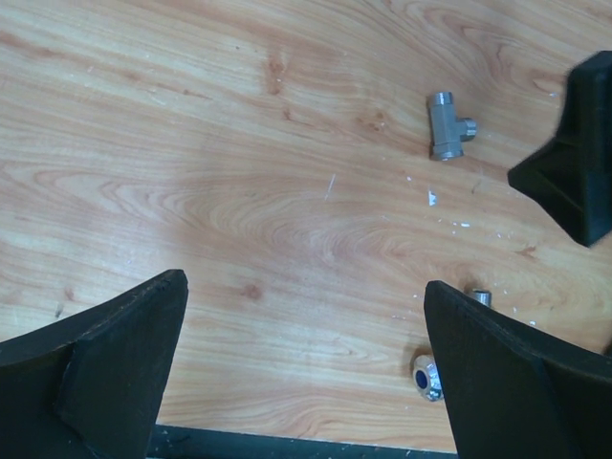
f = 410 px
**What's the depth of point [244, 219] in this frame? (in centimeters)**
32.1

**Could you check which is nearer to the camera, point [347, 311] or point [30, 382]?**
point [30, 382]

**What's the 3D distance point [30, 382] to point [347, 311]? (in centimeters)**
29.6

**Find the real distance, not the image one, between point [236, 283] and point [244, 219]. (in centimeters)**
5.0

